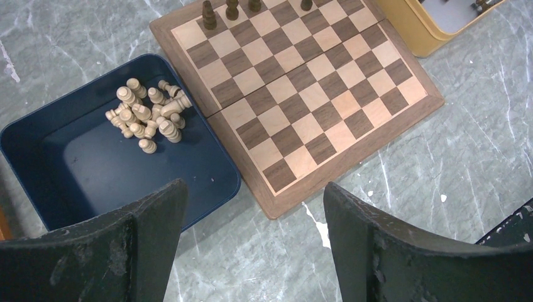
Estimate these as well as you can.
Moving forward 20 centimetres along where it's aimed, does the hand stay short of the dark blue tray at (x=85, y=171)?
Nope.
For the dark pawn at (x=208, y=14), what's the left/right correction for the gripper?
6.4 centimetres to the left.
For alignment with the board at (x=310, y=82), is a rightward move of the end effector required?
Yep.
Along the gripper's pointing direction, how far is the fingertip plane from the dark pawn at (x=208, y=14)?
About 24.7 centimetres.
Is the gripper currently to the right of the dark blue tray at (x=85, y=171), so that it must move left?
Yep.
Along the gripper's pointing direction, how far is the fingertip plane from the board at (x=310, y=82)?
About 21.0 centimetres.
